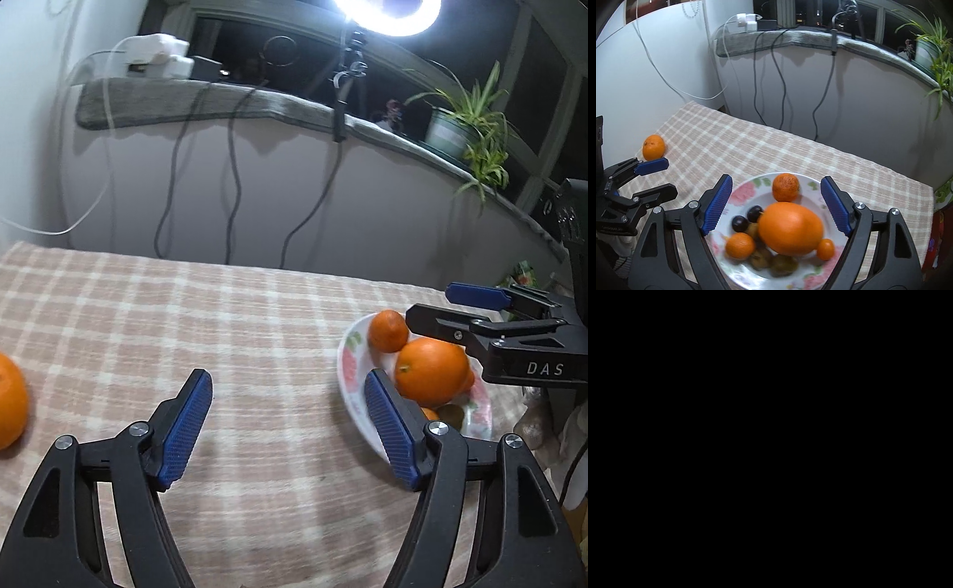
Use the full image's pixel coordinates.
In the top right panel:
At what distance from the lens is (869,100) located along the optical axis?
0.985 feet

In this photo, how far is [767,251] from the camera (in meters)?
0.13

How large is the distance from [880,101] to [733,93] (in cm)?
54.1

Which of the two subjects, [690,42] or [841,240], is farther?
[690,42]

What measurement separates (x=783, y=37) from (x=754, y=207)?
38.4 centimetres

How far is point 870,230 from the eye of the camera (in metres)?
0.05

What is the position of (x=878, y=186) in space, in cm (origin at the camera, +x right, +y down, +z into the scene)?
(19.0, 8.3, 19.0)

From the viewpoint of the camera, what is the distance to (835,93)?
344 millimetres

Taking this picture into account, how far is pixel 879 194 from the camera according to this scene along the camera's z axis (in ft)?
0.59

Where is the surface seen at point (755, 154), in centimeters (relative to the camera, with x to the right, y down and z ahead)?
(-3.7, 2.6, 25.9)

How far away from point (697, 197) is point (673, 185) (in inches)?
4.49

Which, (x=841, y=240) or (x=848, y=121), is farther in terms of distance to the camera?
(x=848, y=121)

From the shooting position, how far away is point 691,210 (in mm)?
63

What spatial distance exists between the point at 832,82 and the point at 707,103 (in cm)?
48.9

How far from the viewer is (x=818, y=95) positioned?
1.239 feet

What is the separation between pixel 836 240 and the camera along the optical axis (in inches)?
5.06

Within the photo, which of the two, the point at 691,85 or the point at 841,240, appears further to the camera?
the point at 691,85
